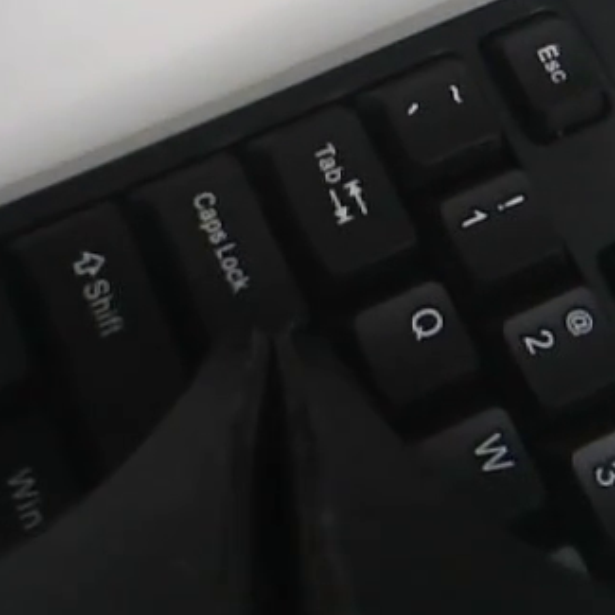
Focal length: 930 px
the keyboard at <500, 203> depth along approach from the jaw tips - 2.5 centimetres.
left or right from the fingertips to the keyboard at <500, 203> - Right.
